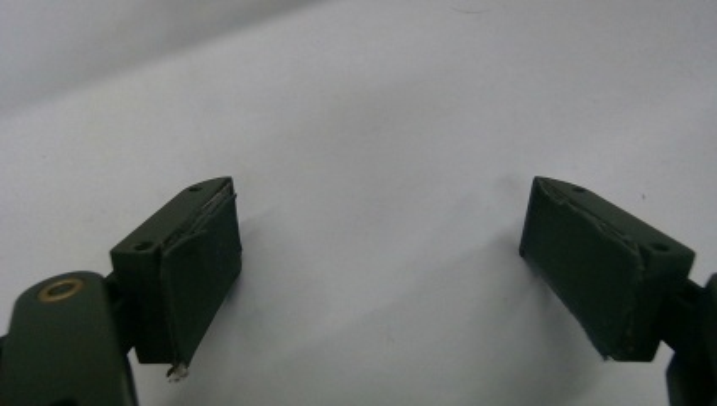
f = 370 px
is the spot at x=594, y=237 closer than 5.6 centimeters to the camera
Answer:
No
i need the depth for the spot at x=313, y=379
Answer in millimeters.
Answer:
Around 94 millimeters
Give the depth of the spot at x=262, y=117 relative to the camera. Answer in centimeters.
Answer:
Around 12.8 centimeters
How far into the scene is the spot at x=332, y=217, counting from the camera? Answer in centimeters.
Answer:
Around 11.3 centimeters
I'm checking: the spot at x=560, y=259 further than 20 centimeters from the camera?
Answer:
No
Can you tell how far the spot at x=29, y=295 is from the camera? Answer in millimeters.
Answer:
Around 60 millimeters
